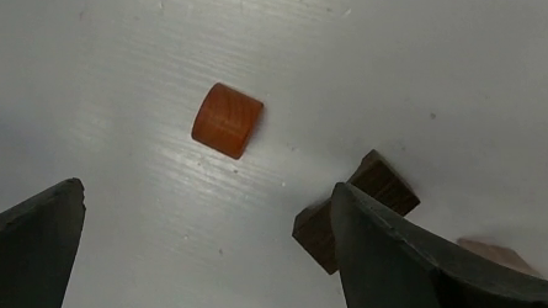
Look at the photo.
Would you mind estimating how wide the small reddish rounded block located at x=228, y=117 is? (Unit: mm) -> Best guess: 31 mm.
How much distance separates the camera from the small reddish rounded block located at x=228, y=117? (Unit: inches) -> Roughly 10.3 in from the viewpoint.
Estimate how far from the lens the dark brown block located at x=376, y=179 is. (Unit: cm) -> It's 23.8 cm away.
